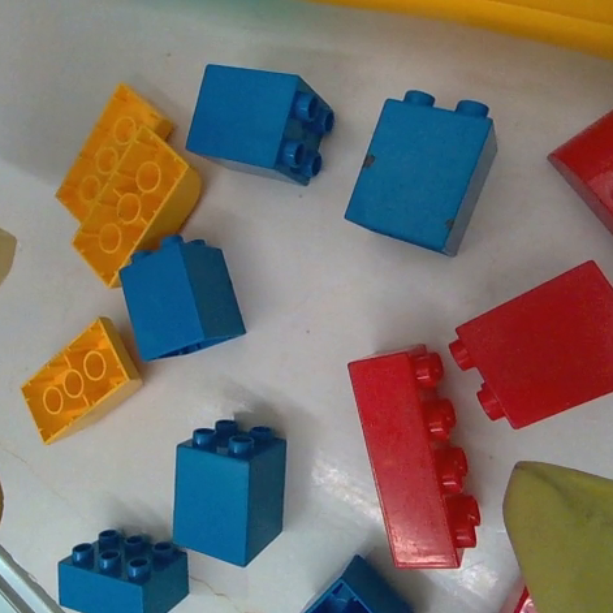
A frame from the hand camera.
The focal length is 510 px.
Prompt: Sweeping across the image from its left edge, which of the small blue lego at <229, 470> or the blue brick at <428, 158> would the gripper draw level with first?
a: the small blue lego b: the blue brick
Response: a

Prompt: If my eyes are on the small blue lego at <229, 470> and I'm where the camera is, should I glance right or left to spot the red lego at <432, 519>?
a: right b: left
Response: a

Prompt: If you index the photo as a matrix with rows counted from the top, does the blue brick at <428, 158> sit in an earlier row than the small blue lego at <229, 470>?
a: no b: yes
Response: b

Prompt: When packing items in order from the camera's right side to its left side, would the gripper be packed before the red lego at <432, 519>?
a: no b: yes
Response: a

